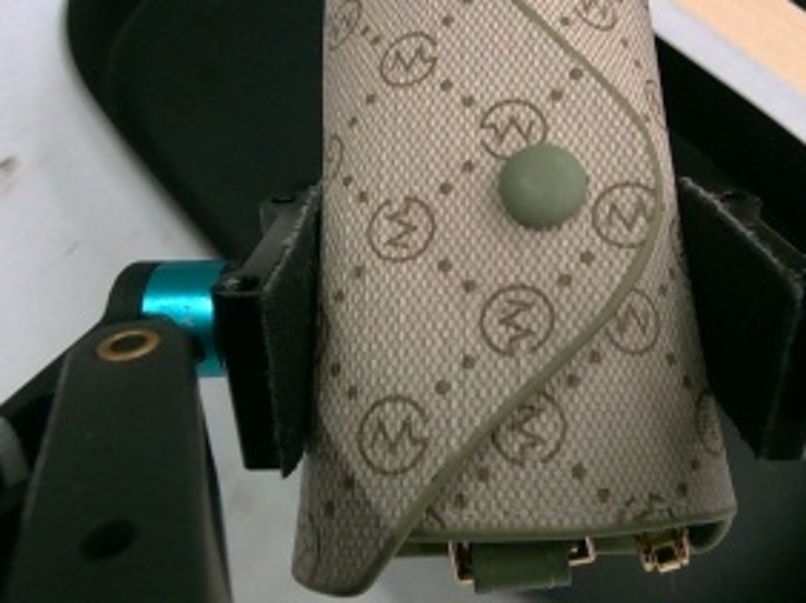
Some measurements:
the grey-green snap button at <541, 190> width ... 1.2 centimeters
